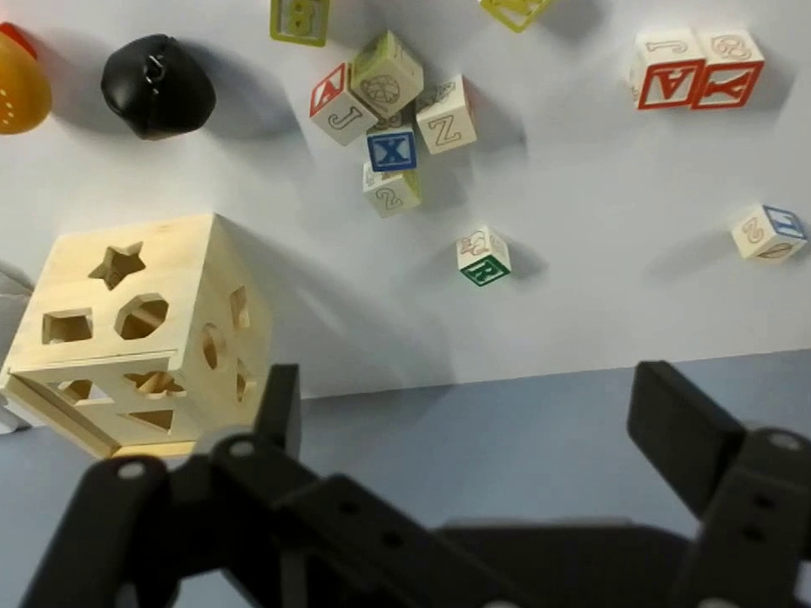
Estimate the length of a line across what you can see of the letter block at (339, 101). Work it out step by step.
Actual span ≈ 4.2 cm
Opposite edges: (321, 81), (366, 132)
Span in pixels = √((366 - 321)² + (132 - 81)²) = 68 px
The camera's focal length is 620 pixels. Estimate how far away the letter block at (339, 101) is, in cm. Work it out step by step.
Depth = focal length · actual span / span in pixels = 620 · 4.2 / 68 = 38.3 cm
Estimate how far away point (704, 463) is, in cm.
12.8
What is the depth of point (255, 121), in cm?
41.1
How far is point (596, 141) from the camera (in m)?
0.412
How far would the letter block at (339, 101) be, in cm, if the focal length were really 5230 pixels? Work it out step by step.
Depth = focal length · actual span / span in pixels = 5230 · 4.2 / 68 = 323.0 cm
